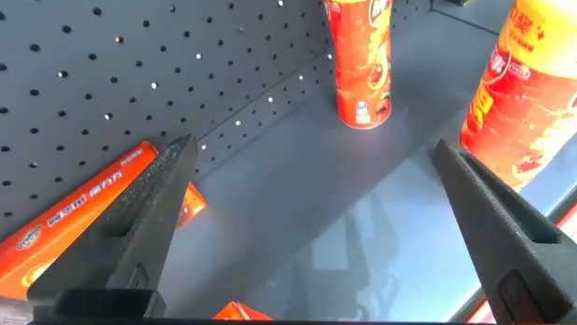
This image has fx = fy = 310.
<question>Depth of the back can seen at (360, 58) from the viewer?</question>
<answer>About 11.1 inches.</answer>
<question>How far is the surface at (348, 100) from me, looking through this camera?</question>
<answer>About 13.2 inches.</answer>
<question>For the surface at (467, 133) and the surface at (560, 34), which is farther from the camera?</question>
<answer>The surface at (467, 133).</answer>
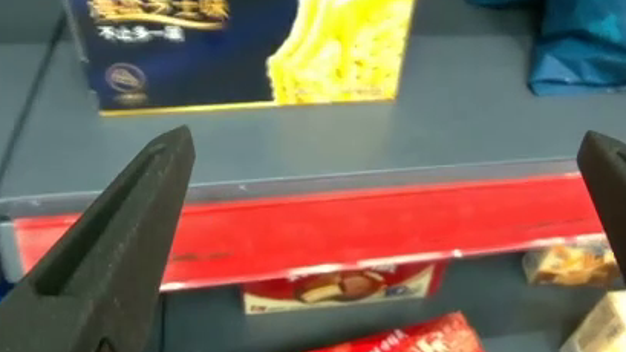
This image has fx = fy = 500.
<question>Depth of the surface at (577, 211) from the viewer?</question>
<answer>About 10.6 inches.</answer>
<question>How far is the surface at (106, 169) from me, looking through this camera?</question>
<answer>About 9.6 inches.</answer>
<question>For the dark blue box seen at (234, 9) and the surface at (423, 39), which is farther from the camera?</question>
<answer>The surface at (423, 39).</answer>
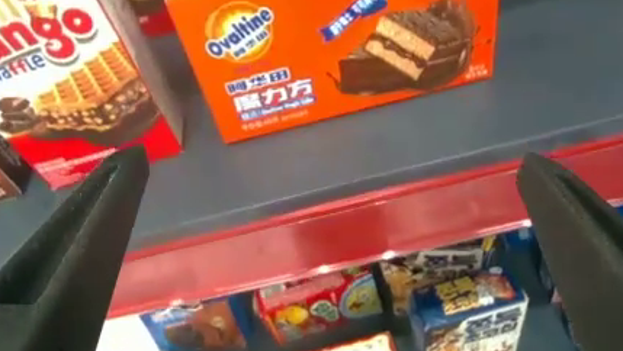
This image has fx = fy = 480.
<question>Depth of the wafer box seen at (34, 50) from the viewer?</question>
<answer>About 9.5 inches.</answer>
<question>How far is the surface at (488, 110) from me, looking through this camera?</question>
<answer>About 11.0 inches.</answer>
<question>For the surface at (388, 3) and the surface at (352, 122), which is farther from the camera?</question>
<answer>The surface at (352, 122).</answer>
